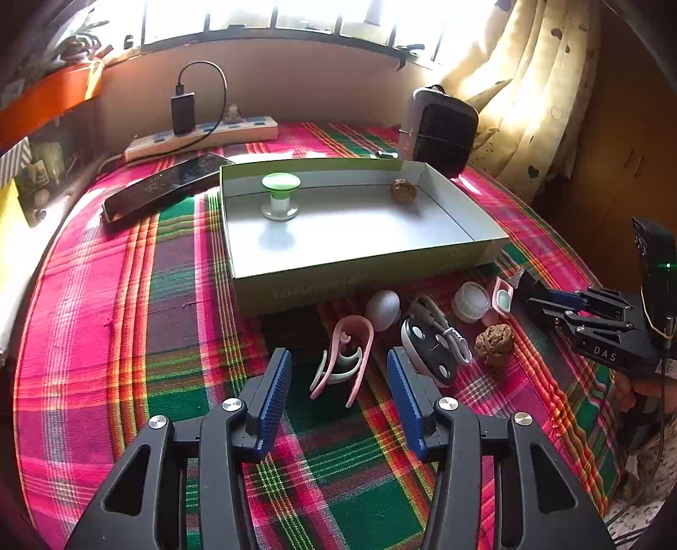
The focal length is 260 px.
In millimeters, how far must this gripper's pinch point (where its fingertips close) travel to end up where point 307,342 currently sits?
25

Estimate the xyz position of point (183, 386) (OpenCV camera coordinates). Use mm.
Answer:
(-84, 53, 116)

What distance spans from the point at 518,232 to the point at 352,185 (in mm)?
248

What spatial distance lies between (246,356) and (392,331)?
0.090 m

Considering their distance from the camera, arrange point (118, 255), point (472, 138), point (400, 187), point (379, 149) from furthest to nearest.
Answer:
point (379, 149), point (472, 138), point (400, 187), point (118, 255)

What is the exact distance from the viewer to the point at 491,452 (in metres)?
0.061

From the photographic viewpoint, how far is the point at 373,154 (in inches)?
14.99

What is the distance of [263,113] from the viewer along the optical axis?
1.480ft

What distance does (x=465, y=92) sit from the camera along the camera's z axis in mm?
454

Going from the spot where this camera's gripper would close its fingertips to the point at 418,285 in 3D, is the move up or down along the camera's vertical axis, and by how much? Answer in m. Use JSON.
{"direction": "up", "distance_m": 0.036}

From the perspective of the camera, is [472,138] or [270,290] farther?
[472,138]

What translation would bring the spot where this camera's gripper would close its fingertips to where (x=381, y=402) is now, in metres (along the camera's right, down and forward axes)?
(0.023, 0.028, 0.000)

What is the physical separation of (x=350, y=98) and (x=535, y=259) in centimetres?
50.9

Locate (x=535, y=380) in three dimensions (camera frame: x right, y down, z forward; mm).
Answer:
(153, 72, 151)

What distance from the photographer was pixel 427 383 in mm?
89

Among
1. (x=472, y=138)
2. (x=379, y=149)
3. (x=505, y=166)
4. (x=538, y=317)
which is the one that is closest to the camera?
(x=538, y=317)

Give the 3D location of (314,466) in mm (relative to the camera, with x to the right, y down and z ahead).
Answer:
(-11, 85, 104)

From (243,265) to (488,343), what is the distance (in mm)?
173

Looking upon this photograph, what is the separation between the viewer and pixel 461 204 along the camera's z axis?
257mm

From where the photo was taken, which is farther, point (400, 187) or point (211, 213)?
point (400, 187)

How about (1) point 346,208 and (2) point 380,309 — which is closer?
(2) point 380,309

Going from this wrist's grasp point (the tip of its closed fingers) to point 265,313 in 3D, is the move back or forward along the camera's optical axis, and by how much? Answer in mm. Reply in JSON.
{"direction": "forward", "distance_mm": 25}

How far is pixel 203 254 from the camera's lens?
0.588ft

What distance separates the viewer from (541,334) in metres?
0.184

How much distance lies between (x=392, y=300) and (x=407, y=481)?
0.101 metres

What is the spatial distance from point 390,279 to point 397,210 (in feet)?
0.373

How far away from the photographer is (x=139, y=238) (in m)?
0.178
